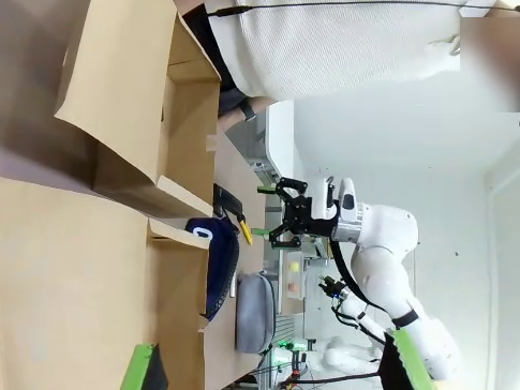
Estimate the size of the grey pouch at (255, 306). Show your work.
Actual span ≈ 20.9 cm
Endpoints: (255, 273), (255, 353)
Span in pixels = 353 − 273 = 80 px
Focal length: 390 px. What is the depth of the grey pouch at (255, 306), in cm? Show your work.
Distance = focal length × actual span / span in pixels = 390 × 20.9 / 80 = 101.9 cm
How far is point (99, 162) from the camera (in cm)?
43.3
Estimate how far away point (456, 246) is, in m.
3.292
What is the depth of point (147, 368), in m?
0.118
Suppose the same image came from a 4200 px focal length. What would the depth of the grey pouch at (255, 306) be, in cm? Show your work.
Distance = focal length × actual span / span in pixels = 4200 × 20.9 / 80 = 1097.2 cm
